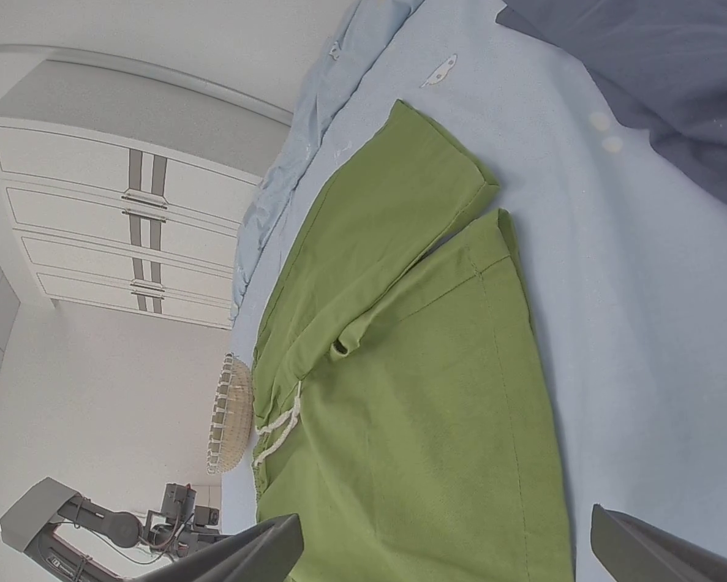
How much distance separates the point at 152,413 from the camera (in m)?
2.760

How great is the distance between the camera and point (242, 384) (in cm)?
62.5

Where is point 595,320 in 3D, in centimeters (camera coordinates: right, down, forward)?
(9.2, 0.8, 10.5)

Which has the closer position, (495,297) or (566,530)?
(566,530)

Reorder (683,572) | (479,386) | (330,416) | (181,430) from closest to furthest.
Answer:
(683,572) → (479,386) → (330,416) → (181,430)

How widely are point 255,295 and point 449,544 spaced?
928mm

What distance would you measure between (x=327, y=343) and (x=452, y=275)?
0.446 feet

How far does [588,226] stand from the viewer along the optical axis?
120 millimetres

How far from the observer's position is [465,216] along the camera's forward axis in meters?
0.184

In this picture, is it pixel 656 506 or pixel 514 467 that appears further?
pixel 514 467

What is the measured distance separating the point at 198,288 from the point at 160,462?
188.6 cm

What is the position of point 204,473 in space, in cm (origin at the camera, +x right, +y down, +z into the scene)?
(-167.6, 168.9, 274.9)

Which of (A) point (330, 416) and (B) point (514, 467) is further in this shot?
(A) point (330, 416)

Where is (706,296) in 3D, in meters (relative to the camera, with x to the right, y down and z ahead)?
(0.113, -0.005, 0.069)

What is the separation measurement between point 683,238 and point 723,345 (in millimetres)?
43

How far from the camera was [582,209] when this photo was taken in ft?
0.410

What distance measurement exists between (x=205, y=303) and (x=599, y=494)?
8.389 feet

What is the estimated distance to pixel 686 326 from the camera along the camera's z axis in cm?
7.3

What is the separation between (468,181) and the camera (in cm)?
19.5

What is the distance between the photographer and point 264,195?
97.0 cm

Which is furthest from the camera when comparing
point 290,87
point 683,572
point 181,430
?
point 181,430

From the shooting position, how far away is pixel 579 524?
80 millimetres

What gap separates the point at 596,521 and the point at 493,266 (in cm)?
12.4
